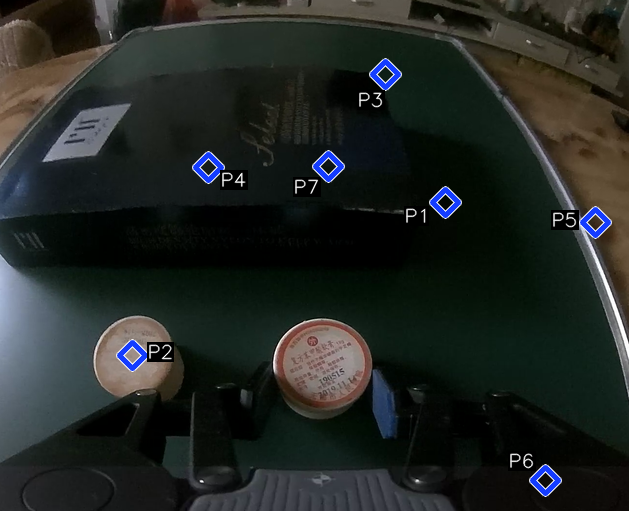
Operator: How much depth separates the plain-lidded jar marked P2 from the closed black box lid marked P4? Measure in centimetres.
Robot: 4.0 cm
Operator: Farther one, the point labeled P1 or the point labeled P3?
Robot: The point labeled P3
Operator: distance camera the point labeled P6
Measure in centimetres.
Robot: 4.4 cm
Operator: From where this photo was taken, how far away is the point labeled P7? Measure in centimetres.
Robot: 18.4 cm
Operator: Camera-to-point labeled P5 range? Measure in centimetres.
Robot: 26.9 cm
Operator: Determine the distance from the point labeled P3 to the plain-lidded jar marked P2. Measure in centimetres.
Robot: 37.6 cm
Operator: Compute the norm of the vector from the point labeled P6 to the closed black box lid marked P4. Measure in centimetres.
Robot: 18.7 cm
